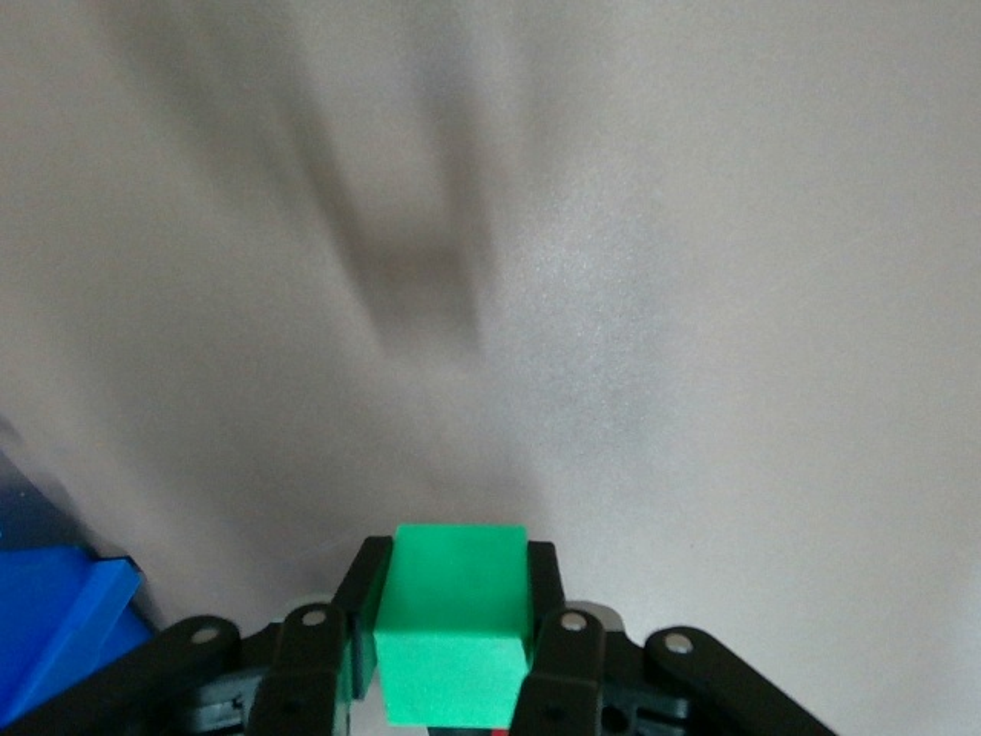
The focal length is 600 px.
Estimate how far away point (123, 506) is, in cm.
24.9
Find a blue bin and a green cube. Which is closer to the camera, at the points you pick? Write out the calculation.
Blue bin: pixel (63, 620), depth ≈ 23.4 cm
Green cube: pixel (451, 643), depth ≈ 11.9 cm
Comparison: 11.9 < 23.4
Closer: green cube
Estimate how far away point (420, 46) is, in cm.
16.1
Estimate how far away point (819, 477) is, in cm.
24.9
